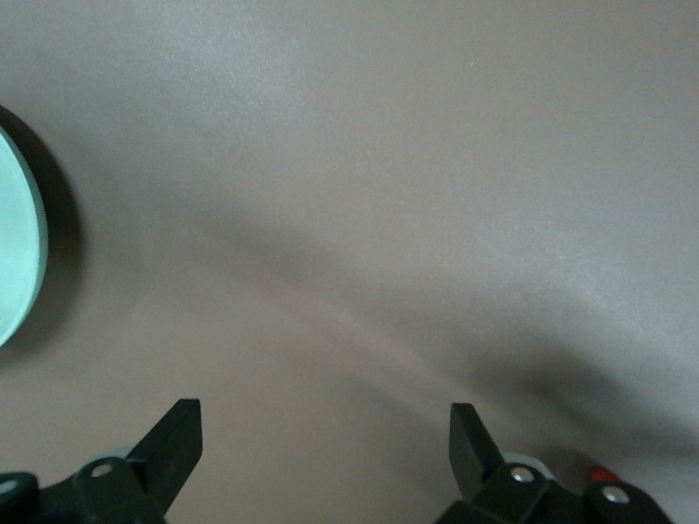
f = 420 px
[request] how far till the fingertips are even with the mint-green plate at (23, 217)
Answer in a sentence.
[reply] The gripper's remaining advance to be level with the mint-green plate at (23, 217) is 11.5 centimetres.
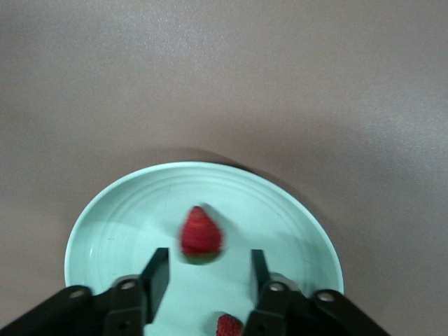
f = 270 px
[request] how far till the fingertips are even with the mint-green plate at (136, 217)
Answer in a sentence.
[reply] The gripper's remaining advance to be level with the mint-green plate at (136, 217) is 4.0 centimetres.
